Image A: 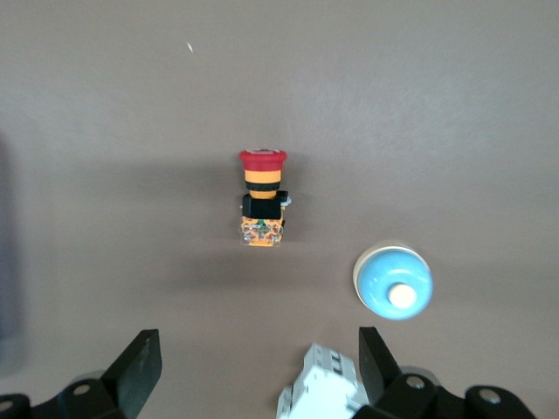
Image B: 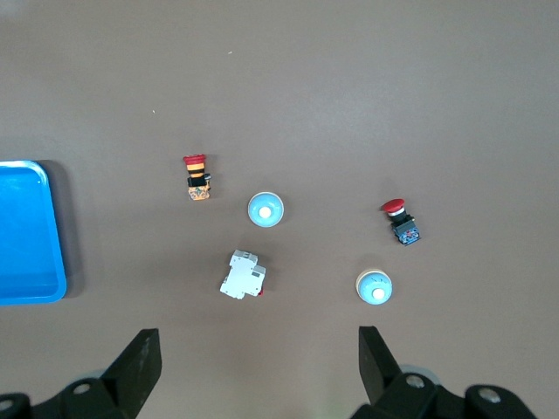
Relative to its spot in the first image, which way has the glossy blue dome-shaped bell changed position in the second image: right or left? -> left
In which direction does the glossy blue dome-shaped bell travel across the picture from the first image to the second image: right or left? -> left
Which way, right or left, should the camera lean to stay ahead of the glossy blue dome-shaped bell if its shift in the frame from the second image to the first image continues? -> right
